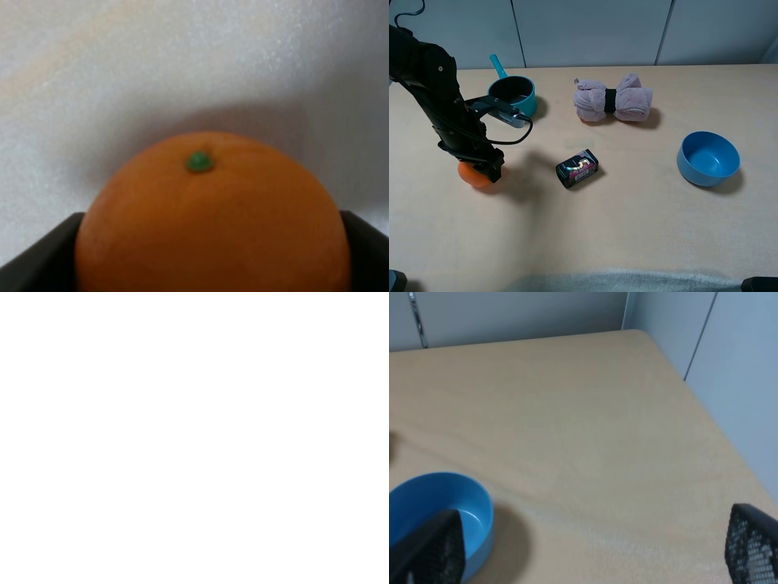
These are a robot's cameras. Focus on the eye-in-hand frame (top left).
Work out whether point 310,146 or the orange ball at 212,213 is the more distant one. point 310,146
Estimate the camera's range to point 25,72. ~11.7 centimetres
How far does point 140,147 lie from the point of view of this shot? ~12.7 centimetres
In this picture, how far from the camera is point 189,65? ~11.8 centimetres
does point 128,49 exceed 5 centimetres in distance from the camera yes
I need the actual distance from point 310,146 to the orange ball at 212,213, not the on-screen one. ~6.2 centimetres
